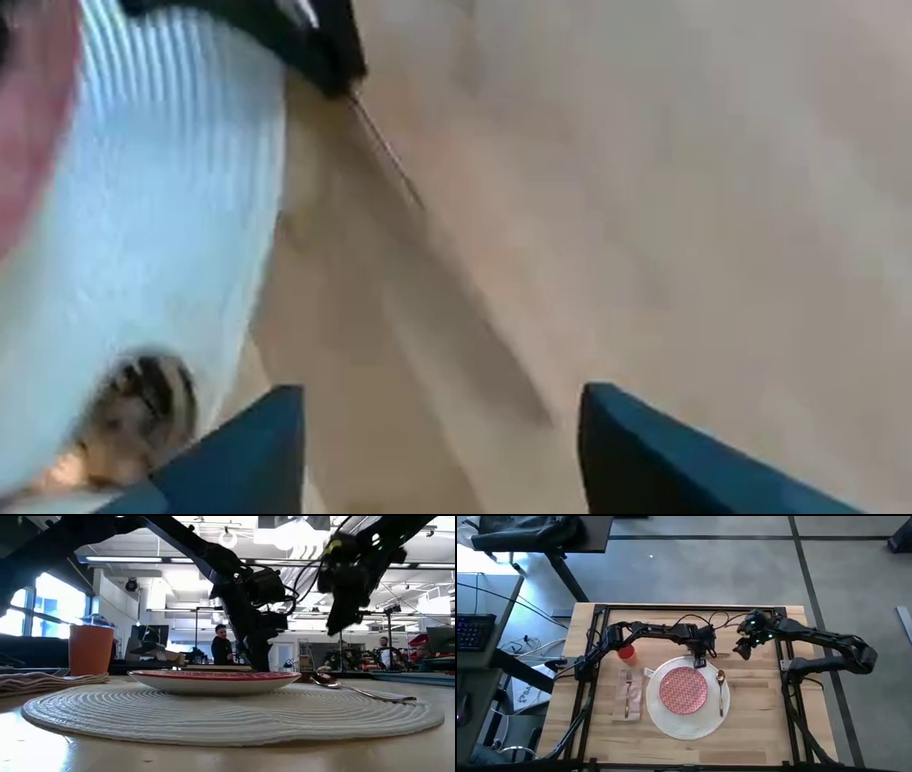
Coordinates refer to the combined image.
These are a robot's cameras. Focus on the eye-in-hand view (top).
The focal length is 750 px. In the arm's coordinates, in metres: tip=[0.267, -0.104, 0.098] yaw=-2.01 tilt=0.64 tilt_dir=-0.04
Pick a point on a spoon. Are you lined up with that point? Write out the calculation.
Spoon: at (122, 419)
Spot straight below the gripper: (529, 443)
Gap right in the picture: about -0.131 m
Gap up in the picture: about 0.008 m
Picture right, in the arm's axes = (cos(yaw), sin(yaw)) = (cos(-2.01), sin(-2.01)) = (-0.425, -0.905)
Picture up, in the arm's axes = (-sin(yaw), cos(yaw)) = (0.905, -0.425)
Move = gap right * picture right + gap up * picture up = -0.131 * (-0.425, -0.905) + 0.008 * (0.905, -0.425) = (0.063, 0.115) m
New position = tip + move = (0.267, -0.104) + (0.063, 0.115) = (0.330, 0.011) m
Length of the move = sqrt(0.063^2 + 0.115^2) = 0.131 m
Lined up (within 0.02 m)? 0.131 >= 0.02, so no
